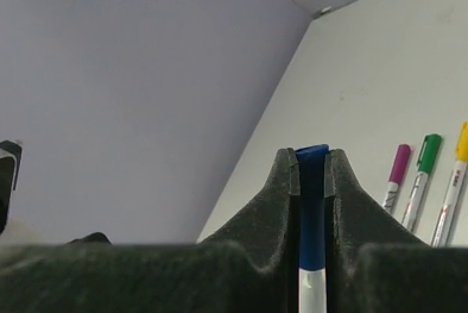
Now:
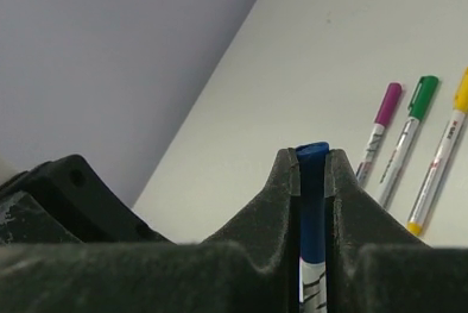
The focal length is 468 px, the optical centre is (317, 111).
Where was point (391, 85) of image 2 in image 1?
[400, 146]
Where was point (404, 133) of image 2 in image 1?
[415, 187]
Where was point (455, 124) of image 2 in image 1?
[458, 173]
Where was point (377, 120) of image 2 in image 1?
[391, 179]
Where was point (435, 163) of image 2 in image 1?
[444, 209]
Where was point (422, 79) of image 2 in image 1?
[426, 137]
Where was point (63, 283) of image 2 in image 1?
on the gripper
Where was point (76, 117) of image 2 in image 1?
[117, 206]
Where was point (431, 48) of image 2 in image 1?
[433, 110]
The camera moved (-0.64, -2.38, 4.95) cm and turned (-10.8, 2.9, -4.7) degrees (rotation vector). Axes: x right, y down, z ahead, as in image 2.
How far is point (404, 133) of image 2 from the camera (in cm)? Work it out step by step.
Match in image 1: (415, 187)
Lens distortion: small
Without the rotation = (415, 187) rotated by (10.8, -2.9, 4.7) degrees = (386, 105)
Shift in y = 105 - 133 = -28 px
Pixels from centre = 105 - 111 = -6 px
Depth = (focal length · move down - pixels from centre · move ahead) / shift = (468 · (-2.38) - (-6) · 4.95) / (-28) = (-1113.84 - (-29.7)) / (-28) = -1084.14 / (-28) = 38.7 cm
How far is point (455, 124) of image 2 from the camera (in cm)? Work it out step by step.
Match in image 1: (458, 173)
Lens distortion: small
Without the rotation = (458, 173) rotated by (10.8, -2.9, 4.7) degrees = (430, 94)
Shift in y = 94 - 124 = -30 px
Pixels from centre = 94 - 111 = -17 px
Depth = (focal length · move down - pixels from centre · move ahead) / shift = (468 · (-2.38) - (-17) · 4.95) / (-30) = (-1113.84 - (-84.15)) / (-30) = -1029.69 / (-30) = 34.3 cm
